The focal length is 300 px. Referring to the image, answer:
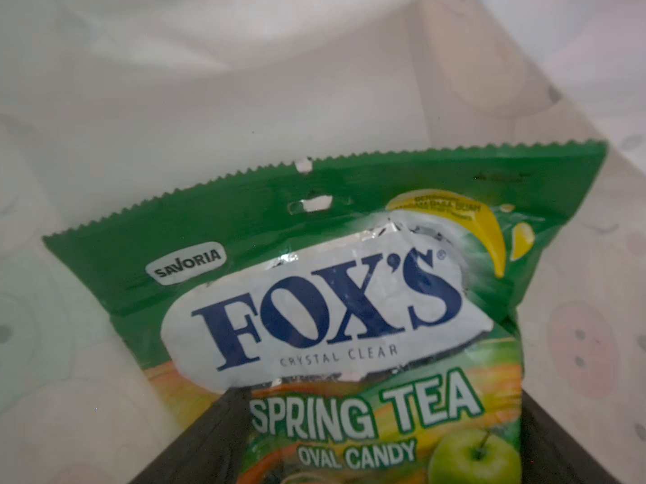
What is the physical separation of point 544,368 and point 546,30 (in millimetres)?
118

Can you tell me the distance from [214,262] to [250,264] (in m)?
0.011

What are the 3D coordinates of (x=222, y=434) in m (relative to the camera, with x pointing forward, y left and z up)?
(0.086, 0.025, -0.047)

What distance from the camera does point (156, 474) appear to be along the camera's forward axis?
0.224 feet

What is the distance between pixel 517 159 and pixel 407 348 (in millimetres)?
52

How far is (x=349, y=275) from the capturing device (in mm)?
81

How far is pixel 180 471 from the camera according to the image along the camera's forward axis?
7.1 centimetres

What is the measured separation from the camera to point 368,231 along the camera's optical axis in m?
0.080

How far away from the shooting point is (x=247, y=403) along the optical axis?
0.318ft

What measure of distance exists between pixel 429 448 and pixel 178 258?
0.084 m

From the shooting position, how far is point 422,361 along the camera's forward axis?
0.077m

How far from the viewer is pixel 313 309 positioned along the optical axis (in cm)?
8.5

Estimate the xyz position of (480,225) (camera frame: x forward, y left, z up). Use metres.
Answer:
(0.072, -0.041, 0.004)

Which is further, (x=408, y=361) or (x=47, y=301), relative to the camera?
(x=47, y=301)

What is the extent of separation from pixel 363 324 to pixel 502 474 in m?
0.050

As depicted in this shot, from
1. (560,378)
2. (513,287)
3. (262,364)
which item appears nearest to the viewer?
(513,287)

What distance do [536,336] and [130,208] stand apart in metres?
0.146

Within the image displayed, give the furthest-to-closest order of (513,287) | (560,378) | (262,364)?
(560,378) > (262,364) > (513,287)

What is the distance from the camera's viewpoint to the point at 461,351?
74 millimetres

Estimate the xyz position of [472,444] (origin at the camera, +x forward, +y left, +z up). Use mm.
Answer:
(73, -39, -48)

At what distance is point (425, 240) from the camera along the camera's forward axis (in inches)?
2.97

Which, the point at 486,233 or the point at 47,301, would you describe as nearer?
the point at 486,233
